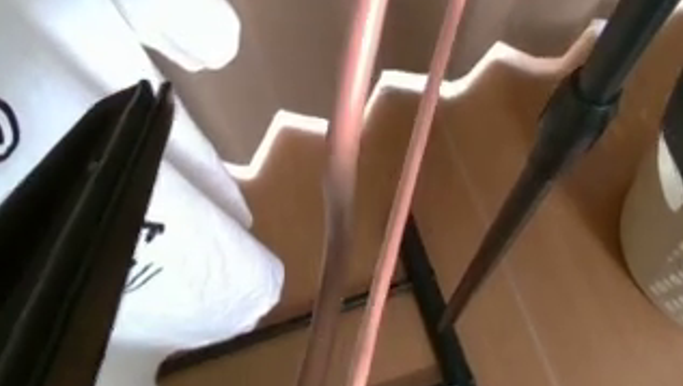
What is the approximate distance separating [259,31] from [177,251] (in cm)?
47.0

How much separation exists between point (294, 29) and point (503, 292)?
0.535 meters

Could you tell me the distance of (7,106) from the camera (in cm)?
30.1

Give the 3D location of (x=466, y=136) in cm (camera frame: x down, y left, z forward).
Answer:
(-10.0, -21.5, 121.9)

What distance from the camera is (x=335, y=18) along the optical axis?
0.861 meters

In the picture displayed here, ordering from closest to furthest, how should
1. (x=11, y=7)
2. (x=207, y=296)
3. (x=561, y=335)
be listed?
1. (x=11, y=7)
2. (x=207, y=296)
3. (x=561, y=335)

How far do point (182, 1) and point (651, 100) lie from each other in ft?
3.441

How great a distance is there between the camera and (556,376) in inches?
42.43

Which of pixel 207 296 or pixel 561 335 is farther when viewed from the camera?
pixel 561 335

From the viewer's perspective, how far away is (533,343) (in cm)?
109.5

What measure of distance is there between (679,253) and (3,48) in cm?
84.2

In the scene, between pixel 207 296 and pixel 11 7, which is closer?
pixel 11 7

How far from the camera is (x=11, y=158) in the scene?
0.313 meters

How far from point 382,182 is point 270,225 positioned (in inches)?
7.82

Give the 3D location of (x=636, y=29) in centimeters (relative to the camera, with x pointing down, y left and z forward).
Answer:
(-6.6, -11.8, 27.4)

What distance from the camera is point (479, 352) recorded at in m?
1.092

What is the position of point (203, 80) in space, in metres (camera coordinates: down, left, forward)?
(-0.139, 0.170, 0.863)

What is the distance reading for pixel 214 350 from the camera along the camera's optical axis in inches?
42.90

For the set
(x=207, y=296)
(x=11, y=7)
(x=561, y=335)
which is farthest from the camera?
(x=561, y=335)

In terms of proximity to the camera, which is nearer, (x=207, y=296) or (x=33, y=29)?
(x=33, y=29)

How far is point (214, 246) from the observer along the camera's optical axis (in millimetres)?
565

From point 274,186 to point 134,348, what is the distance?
0.632m

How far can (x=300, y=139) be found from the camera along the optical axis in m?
1.222
